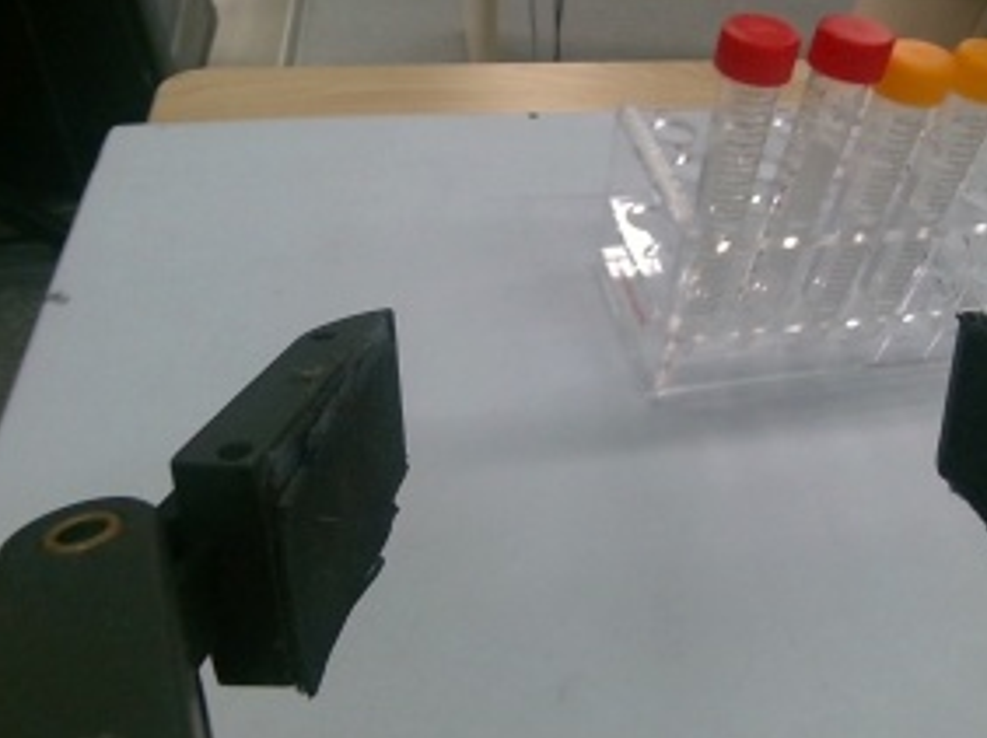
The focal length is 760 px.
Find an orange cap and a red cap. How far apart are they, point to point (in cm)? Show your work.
Orange cap: pixel (911, 85), depth: about 20.5 cm
Red cap: pixel (757, 50), depth: about 18.9 cm
Difference across the image: about 4.5 cm
Depth difference = 20.5 - 18.9 = 1.6 cm
Total distance = sqrt(difference across the image^2 + depth difference^2) = sqrt(4.5^2 + 1.6^2) = 4.8 cm
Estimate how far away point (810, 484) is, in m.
0.25
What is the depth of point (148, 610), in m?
0.05
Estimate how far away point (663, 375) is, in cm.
26.7
